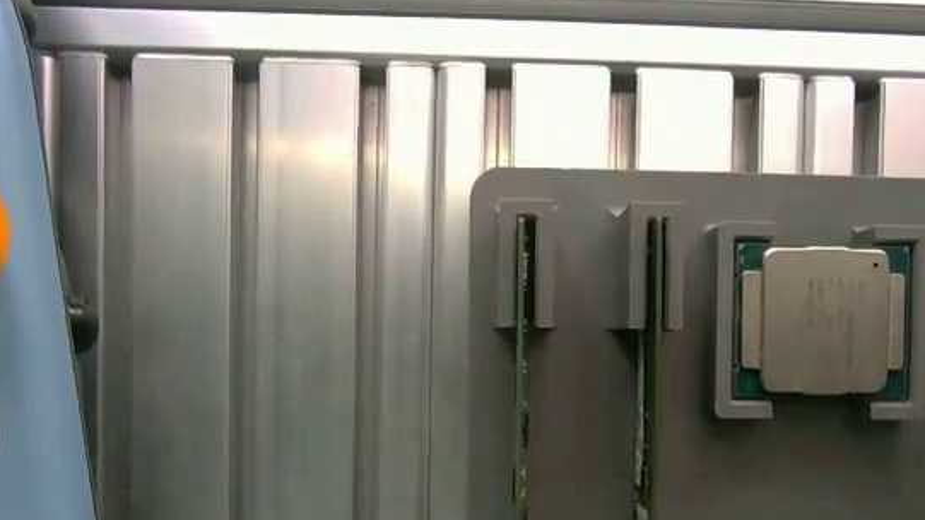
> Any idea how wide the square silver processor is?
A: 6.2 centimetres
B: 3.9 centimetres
B
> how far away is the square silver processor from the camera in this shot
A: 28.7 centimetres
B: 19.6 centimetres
B
